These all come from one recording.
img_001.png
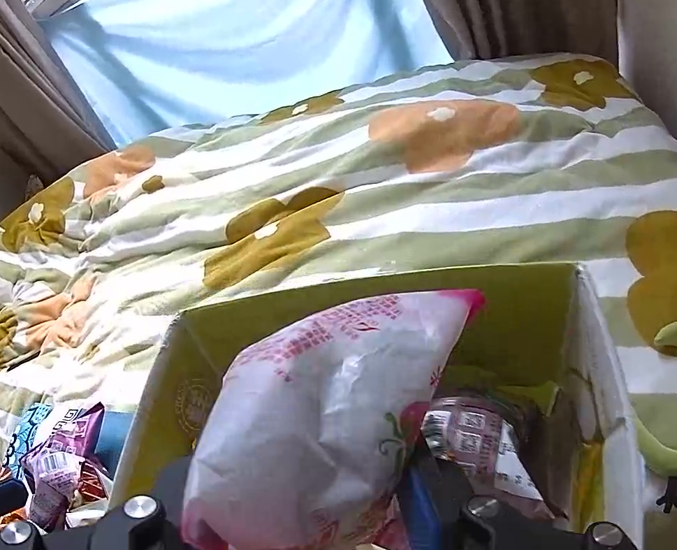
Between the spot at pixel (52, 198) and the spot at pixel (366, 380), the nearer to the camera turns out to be the spot at pixel (366, 380).
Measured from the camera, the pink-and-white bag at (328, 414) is 8.8 cm away.
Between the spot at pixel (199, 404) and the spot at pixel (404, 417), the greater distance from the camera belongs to the spot at pixel (199, 404).
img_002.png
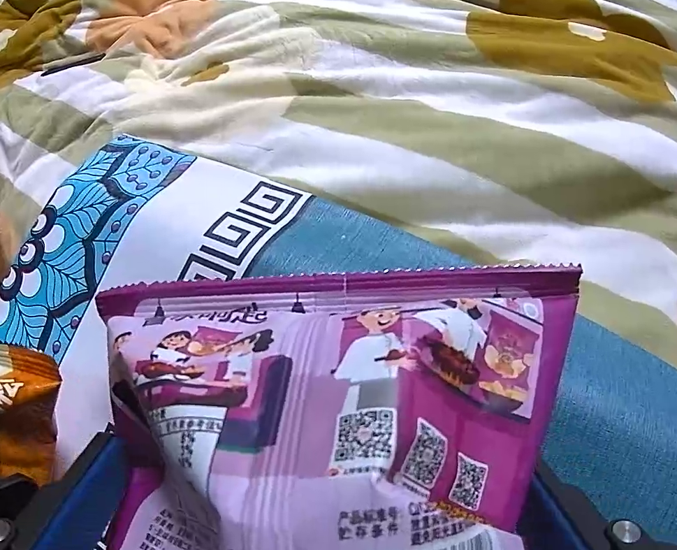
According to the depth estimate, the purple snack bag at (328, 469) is 6.7 cm from the camera.
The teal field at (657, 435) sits 10.7 cm from the camera.
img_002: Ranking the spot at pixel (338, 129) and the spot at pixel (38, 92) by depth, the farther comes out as the spot at pixel (38, 92).
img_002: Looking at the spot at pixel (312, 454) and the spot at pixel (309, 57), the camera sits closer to the spot at pixel (312, 454).
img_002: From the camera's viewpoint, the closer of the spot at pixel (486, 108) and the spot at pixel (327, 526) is the spot at pixel (327, 526).
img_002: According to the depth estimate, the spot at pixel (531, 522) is 7.9 cm from the camera.
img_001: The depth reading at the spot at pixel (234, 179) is 90.8 cm.
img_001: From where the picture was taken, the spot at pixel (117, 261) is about 93.3 cm away.
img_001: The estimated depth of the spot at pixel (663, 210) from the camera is 49.3 cm.
